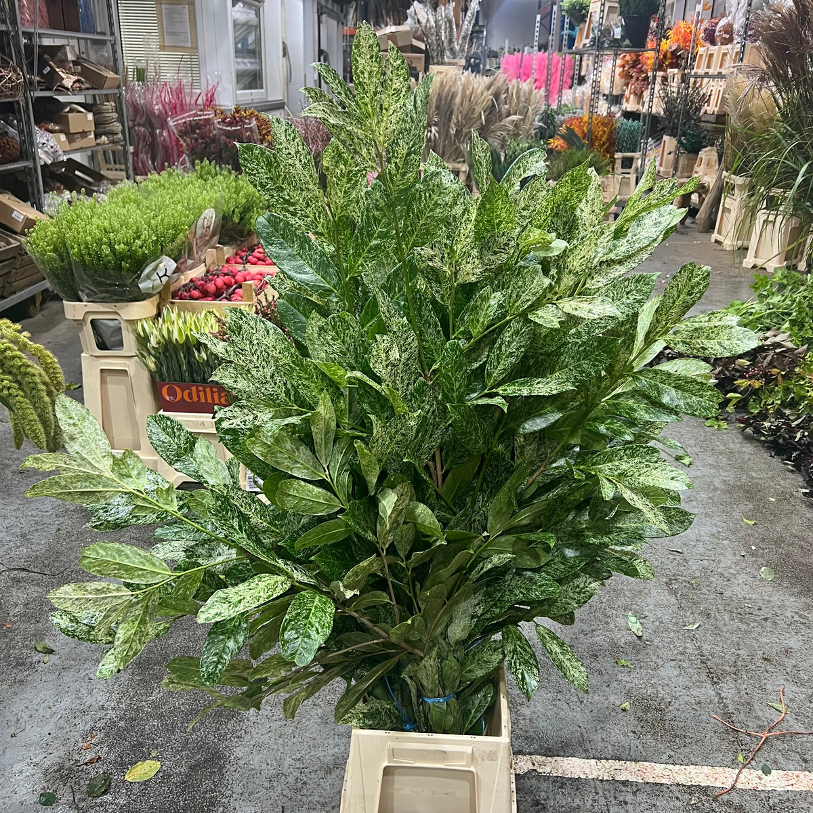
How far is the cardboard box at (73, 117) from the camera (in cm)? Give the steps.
Edge pixels: (52, 119), (93, 119)
Real span ≈ 28.9 cm
Apparent span = 93 - 52 = 41 px
Focal length ≈ 720 px
Depth = focal length × real span / apparent span = 720 × 28.9 / 41 = 507.5 cm
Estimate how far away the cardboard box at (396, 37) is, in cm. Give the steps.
Edge pixels: (376, 35), (412, 35)
Real span ≈ 23.0 cm
Apparent span = 412 - 376 = 36 px
Depth = focal length × real span / apparent span = 720 × 23.0 / 36 = 460.0 cm
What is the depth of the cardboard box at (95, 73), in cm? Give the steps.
Edge pixels: (75, 61), (120, 82)
Real span ≈ 36.6 cm
Apparent span = √((120 - 75)² + (82 - 61)²) = 50 px
Depth = focal length × real span / apparent span = 720 × 36.6 / 50 = 527.0 cm
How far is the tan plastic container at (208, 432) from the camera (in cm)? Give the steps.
Edge pixels: (156, 468), (246, 468)
Real span ≈ 31.5 cm
Apparent span = 246 - 156 = 90 px
Depth = focal length × real span / apparent span = 720 × 31.5 / 90 = 252.0 cm
